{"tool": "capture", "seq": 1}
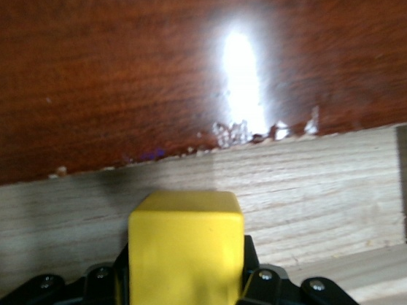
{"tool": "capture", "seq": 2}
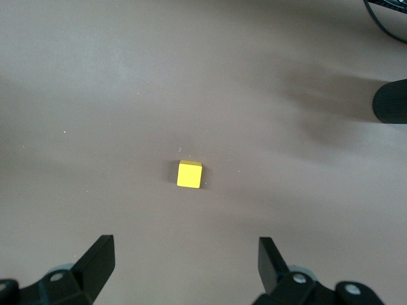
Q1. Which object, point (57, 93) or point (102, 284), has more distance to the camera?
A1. point (57, 93)

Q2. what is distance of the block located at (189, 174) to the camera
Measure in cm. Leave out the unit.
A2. 54.4

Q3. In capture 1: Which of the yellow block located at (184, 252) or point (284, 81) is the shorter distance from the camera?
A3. point (284, 81)

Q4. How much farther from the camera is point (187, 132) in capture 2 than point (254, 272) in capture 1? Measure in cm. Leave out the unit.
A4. 45.0

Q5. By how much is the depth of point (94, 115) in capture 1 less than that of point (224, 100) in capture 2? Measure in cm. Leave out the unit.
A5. 46.4

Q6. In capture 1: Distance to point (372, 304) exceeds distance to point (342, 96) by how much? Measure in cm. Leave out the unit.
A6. 5.4

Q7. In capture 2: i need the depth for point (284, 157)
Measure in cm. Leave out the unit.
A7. 58.0

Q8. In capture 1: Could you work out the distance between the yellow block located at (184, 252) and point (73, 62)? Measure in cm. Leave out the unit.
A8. 8.8

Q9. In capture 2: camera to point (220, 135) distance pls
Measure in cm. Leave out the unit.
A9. 57.0

